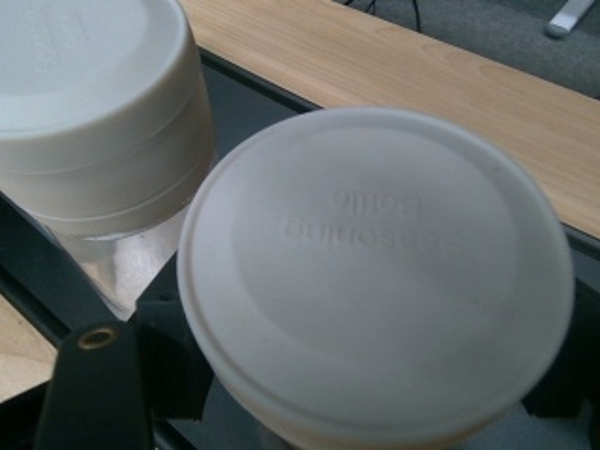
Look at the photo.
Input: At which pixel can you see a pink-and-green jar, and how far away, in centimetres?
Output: I don't see any pink-and-green jar in this image.
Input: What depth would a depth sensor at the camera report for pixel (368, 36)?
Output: Looks like 32.7 centimeters.
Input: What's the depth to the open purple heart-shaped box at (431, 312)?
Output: No open purple heart-shaped box in view, so I can't say.
